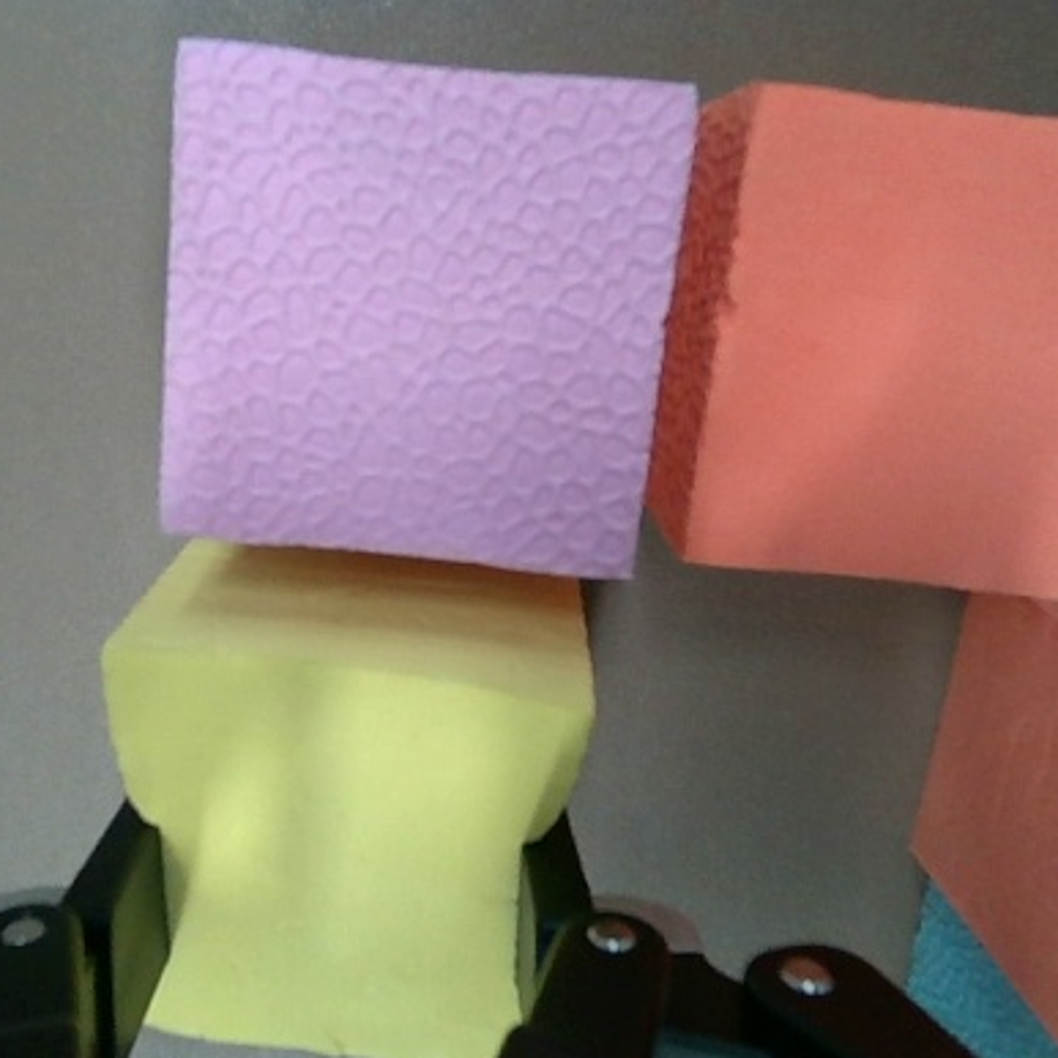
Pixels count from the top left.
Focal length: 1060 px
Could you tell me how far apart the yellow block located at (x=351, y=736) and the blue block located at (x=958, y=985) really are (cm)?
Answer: 14.1 cm
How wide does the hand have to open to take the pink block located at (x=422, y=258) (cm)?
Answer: 5.8 cm
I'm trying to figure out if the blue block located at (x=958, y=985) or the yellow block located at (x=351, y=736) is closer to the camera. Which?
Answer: the yellow block
